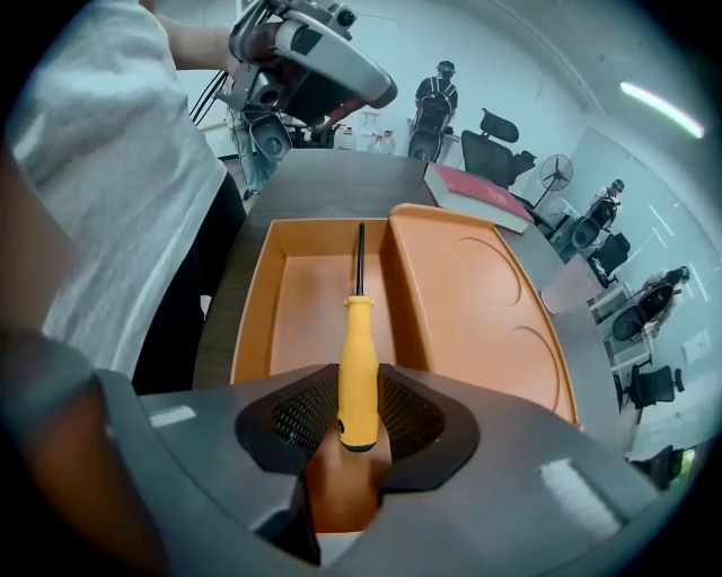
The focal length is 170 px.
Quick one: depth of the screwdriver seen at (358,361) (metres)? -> 0.100 m.
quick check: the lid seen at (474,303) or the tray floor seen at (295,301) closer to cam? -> The lid.
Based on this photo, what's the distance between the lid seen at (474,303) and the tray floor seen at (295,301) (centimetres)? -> 16.2 cm.
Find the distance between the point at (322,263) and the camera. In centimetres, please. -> 19.4 cm.
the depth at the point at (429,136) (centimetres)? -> 144.1 cm.
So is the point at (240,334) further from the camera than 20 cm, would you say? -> No.
